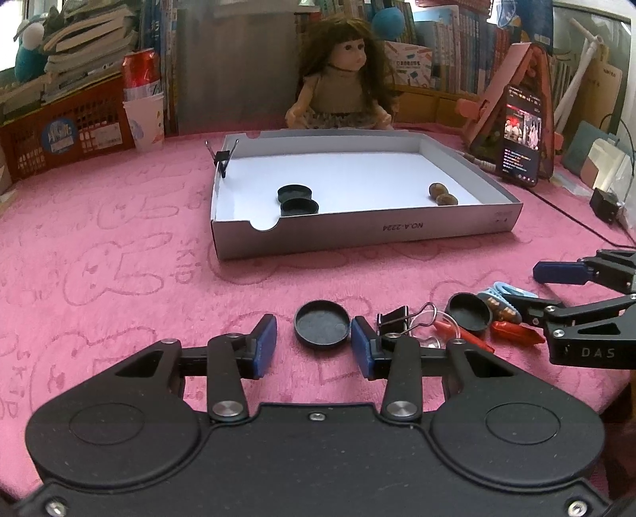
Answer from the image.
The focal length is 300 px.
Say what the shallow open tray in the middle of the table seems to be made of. It seems to be made of cardboard.
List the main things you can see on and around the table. Doll, shallow box, black caps, binder clips, phone, books, paper cup, robot gripper
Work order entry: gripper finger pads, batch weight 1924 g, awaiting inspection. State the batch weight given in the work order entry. 1924 g
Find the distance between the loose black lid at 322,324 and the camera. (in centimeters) about 17.3 centimeters
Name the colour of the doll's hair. The doll's hair is dark brown.
